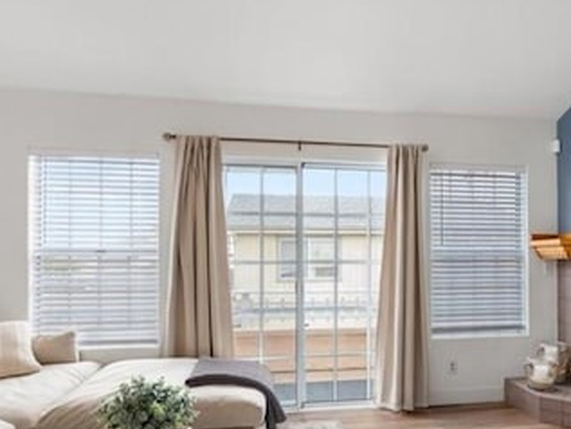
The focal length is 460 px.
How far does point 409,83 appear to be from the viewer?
3.47 meters

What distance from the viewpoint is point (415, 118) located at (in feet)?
12.5

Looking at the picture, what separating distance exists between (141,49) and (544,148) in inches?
128

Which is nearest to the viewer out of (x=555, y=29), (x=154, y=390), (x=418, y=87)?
(x=154, y=390)

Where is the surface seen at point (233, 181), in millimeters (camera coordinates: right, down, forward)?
(-376, -237, 3769)

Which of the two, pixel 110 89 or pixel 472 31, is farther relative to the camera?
pixel 110 89

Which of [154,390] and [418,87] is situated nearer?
[154,390]

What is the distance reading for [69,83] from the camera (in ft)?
11.8

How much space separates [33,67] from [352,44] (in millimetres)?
2132

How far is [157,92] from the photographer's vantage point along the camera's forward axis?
3666 millimetres

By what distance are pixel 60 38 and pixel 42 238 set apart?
140cm

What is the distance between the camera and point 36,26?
10.2 ft

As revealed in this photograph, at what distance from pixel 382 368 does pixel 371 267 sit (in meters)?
0.82

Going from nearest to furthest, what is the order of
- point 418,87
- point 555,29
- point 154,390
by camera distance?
point 154,390, point 555,29, point 418,87

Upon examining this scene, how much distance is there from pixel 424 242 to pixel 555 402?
1.54 meters

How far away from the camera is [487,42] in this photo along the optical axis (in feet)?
10.1

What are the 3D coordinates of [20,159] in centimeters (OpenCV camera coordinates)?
(-184, -36, 363)

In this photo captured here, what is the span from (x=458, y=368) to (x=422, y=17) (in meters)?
2.66

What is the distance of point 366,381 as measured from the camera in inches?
150

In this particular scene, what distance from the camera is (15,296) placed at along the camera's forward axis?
139 inches

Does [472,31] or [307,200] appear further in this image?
[307,200]

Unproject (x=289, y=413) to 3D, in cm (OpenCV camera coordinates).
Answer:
(5, 156, 349)

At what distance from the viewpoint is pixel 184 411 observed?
1.74 m
